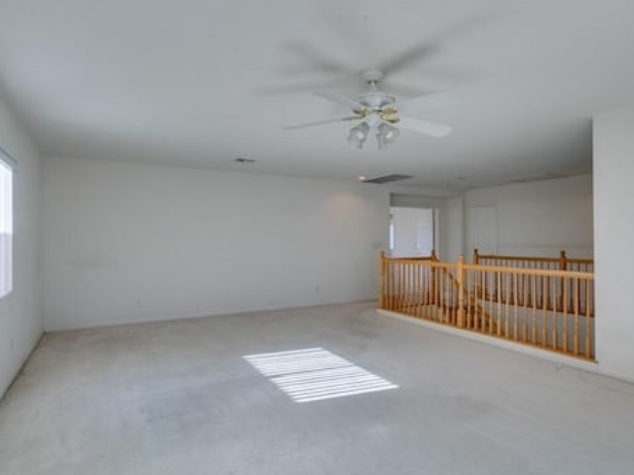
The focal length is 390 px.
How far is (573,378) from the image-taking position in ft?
11.8

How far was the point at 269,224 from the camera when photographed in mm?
7354

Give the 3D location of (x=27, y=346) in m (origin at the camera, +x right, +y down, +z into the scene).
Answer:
(-3.22, 1.21, 4.49)

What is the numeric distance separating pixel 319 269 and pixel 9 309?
200 inches

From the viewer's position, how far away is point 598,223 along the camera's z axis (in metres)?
3.76

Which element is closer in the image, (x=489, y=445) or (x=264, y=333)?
(x=489, y=445)

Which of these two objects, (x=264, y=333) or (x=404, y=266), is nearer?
(x=264, y=333)

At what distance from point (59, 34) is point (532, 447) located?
377cm

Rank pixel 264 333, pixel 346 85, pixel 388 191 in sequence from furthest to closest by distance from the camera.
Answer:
pixel 388 191 > pixel 264 333 > pixel 346 85

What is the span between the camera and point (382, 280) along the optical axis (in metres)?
6.99

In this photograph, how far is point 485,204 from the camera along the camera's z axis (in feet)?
30.2

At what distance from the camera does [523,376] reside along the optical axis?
3.68m

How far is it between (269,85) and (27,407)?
3153mm

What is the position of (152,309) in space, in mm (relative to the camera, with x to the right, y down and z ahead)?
(-2644, 1167, 6437)

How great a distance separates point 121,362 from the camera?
4.30 meters

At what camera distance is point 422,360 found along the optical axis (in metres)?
4.22

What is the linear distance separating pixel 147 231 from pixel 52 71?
3762 mm

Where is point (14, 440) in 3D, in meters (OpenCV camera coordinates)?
(-1.97, 1.32, 2.64)

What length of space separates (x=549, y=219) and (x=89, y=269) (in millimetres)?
8433

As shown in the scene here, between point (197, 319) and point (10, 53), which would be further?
point (197, 319)

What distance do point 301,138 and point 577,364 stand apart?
384 centimetres

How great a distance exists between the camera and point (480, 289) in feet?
23.8

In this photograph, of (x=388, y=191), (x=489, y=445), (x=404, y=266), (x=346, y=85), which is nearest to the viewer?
(x=489, y=445)
